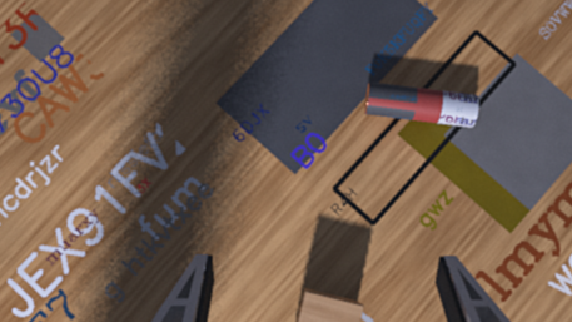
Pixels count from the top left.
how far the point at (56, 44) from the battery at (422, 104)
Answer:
~24.6 centimeters
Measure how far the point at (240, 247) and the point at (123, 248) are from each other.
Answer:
~7.6 centimeters
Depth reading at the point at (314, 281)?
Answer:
~38.4 centimeters
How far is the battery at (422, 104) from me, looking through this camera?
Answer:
~38.0 centimeters
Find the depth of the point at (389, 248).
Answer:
~38.7 centimeters
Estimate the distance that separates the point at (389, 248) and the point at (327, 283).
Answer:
~4.6 centimeters
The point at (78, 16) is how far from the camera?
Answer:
~41.4 centimeters
